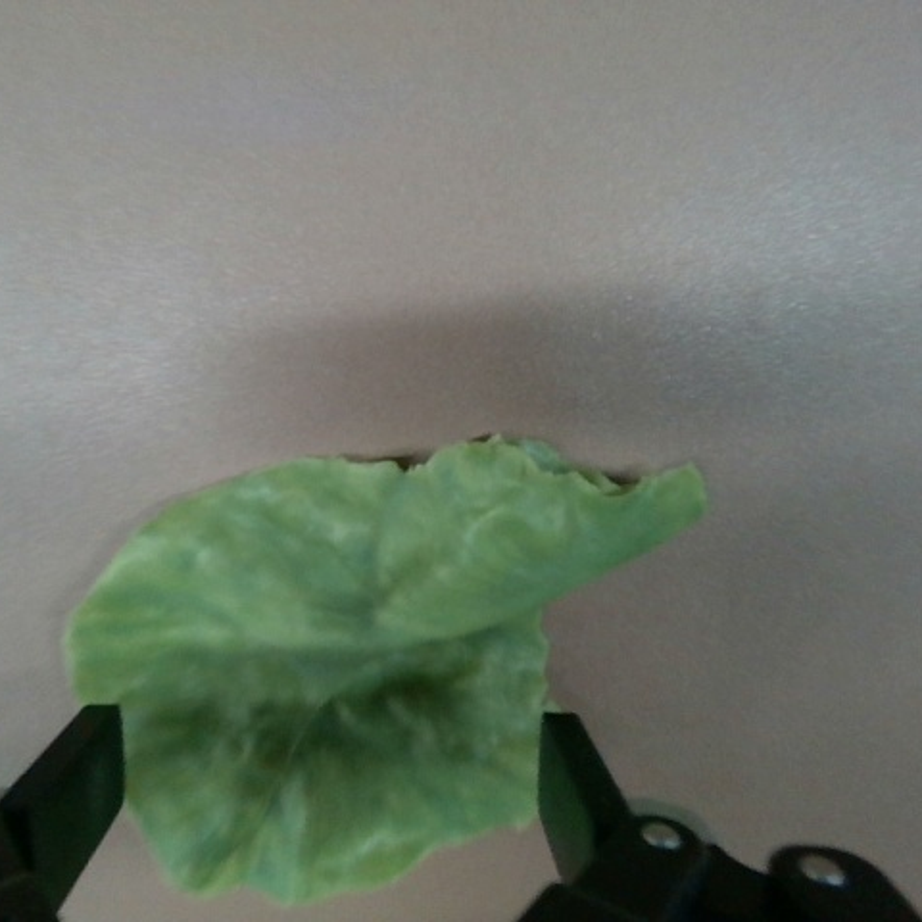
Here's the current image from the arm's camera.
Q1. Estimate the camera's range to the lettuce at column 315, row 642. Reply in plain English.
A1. Looks like 16.7 centimeters.

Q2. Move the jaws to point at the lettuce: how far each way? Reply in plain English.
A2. Translate 0.4 centimeters to the left and 2.3 centimeters up.

